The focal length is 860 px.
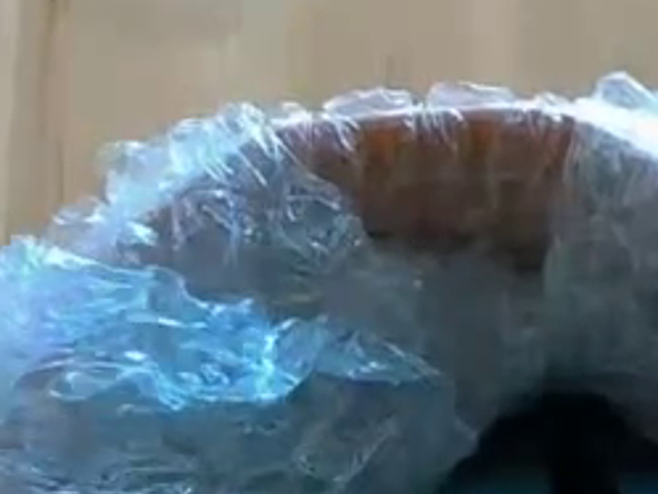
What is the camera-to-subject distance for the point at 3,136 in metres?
0.164

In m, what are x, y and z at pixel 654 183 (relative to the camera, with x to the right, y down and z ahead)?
(0.033, -0.007, 0.083)

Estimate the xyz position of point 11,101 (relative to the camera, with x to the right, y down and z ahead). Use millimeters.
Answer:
(-54, -25, 165)

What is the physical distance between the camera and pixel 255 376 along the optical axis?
91mm

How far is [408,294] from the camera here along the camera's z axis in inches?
3.62

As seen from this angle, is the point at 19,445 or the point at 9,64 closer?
the point at 19,445

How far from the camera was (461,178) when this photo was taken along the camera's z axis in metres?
0.090

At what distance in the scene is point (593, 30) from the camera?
0.547 ft

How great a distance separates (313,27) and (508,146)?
8.7 centimetres

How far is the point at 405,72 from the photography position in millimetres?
165

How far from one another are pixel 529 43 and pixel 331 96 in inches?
1.58

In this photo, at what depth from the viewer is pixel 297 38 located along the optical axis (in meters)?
0.167

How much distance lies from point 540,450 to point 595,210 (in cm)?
2.5

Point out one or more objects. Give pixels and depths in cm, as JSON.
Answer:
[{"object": "mug", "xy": [471, 173], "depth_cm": 9.0}]

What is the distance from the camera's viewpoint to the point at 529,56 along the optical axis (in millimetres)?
166
